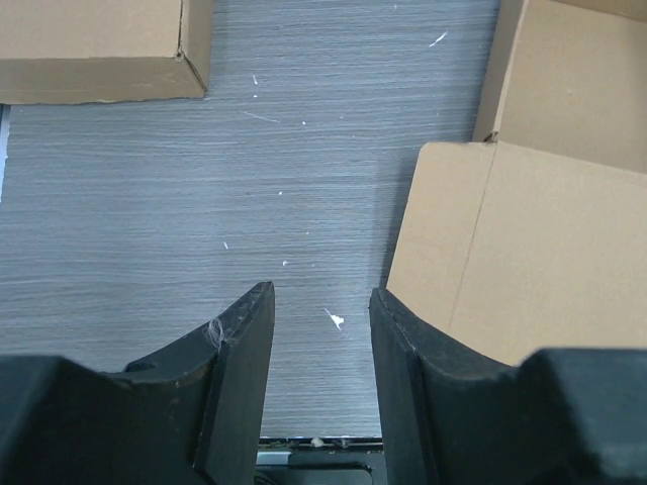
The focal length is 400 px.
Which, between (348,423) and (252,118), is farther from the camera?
(252,118)

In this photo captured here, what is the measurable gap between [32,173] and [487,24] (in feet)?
1.540

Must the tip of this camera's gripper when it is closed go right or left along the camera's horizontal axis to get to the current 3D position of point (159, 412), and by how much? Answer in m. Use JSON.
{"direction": "left", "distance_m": 0.019}

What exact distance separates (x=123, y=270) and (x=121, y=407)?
35.3 cm

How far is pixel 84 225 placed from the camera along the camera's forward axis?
1.210 ft

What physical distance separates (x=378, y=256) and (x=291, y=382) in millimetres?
134

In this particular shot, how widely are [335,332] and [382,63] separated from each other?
0.263 metres

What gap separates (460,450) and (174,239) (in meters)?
0.347

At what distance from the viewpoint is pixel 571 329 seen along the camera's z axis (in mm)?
301

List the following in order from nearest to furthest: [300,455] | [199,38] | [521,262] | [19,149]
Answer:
[521,262], [300,455], [199,38], [19,149]

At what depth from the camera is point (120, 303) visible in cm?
35.7

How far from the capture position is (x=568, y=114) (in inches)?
14.75

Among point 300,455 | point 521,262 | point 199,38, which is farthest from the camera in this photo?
point 199,38

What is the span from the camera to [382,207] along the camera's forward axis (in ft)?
1.198

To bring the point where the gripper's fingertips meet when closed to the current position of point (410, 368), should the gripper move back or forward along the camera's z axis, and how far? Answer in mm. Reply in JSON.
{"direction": "back", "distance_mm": 72}

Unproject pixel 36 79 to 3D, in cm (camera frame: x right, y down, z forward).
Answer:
(-25.8, -14.8, 35.1)

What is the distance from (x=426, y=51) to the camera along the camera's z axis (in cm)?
38.9

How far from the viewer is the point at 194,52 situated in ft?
1.136

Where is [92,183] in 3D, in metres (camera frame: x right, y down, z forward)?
(-0.221, -0.058, 0.375)

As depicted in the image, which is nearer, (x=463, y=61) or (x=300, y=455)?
(x=300, y=455)

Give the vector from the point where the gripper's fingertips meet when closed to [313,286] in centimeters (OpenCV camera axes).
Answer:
(-0.7, 2.1, 20.6)

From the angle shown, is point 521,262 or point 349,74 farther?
point 349,74

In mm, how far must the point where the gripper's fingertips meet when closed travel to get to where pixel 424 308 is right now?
184

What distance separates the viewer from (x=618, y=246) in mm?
297

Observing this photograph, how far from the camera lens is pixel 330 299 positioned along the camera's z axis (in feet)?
1.159

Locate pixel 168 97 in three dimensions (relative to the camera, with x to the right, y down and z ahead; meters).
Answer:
(-0.151, -0.142, 0.380)
